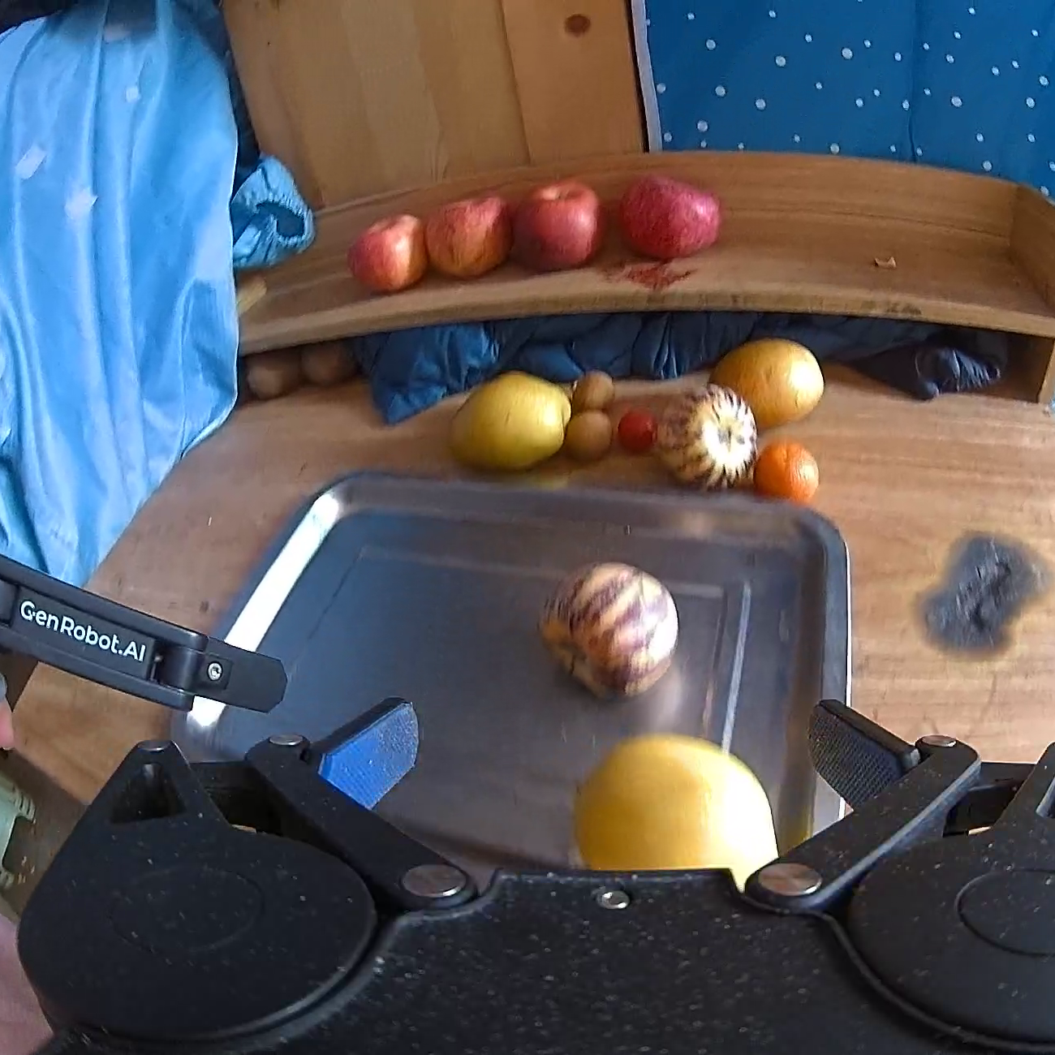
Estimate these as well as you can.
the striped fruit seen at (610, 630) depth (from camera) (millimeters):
214
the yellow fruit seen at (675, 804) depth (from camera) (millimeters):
160
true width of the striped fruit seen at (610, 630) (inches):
2.0
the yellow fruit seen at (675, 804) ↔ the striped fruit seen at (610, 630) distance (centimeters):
7.2
